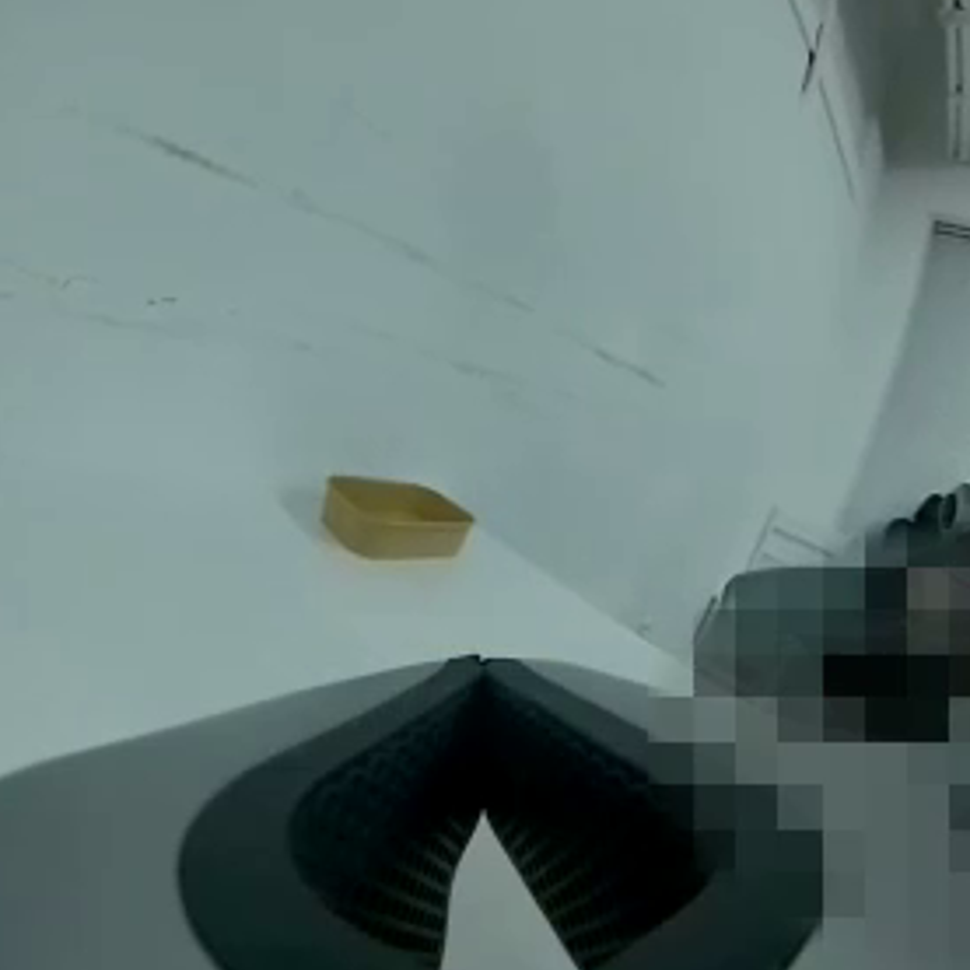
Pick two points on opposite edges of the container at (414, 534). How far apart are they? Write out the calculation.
Actual size ≈ 15.9 cm
Edge pixels: (323, 513), (465, 529)
Size in pixels = √((465 − 323)² + (529 − 513)²) = 143 px
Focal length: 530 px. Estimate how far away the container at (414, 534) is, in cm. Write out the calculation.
Distance from the camera = focal length × actual size ÷ size in pixels = 530 × 15.9 ÷ 143 = 58.9 cm
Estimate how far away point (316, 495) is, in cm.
61.8
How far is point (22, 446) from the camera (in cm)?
38.8
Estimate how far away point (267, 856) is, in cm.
4.9
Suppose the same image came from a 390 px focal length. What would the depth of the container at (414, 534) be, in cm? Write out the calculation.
Distance from the camera = focal length × actual size ÷ size in pixels = 390 × 15.9 ÷ 143 = 43.4 cm
